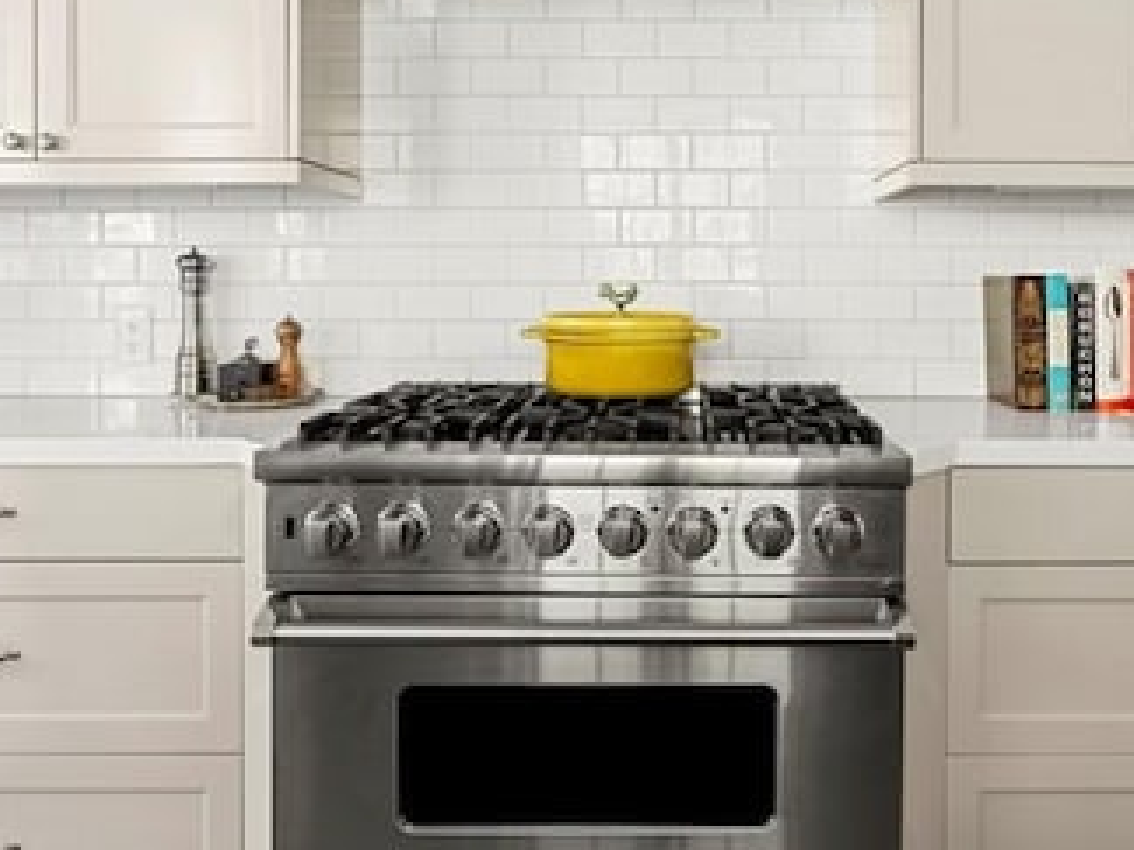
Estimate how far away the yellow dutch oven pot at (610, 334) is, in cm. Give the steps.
Edges: (524, 335), (719, 335)
Real size ≈ 34.2 cm
Apparent size = 719 - 524 = 195 px
Focal length ≈ 1520 px
Distance from the camera = focal length · real size / apparent size = 1520 · 34.2 / 195 = 266.6 cm
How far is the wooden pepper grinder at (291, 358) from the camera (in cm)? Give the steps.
Edges: (287, 315), (290, 400)
Real size ≈ 16.4 cm
Apparent size = √((290 - 287)² + (400 - 315)²) = 85 px
Distance from the camera = focal length · real size / apparent size = 1520 · 16.4 / 85 = 293.3 cm
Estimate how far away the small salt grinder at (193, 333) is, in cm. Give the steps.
Edges: (193, 247), (193, 399)
Real size ≈ 29.6 cm
Apparent size = 399 - 247 = 152 px
Distance from the camera = focal length · real size / apparent size = 1520 · 29.6 / 152 = 296.0 cm
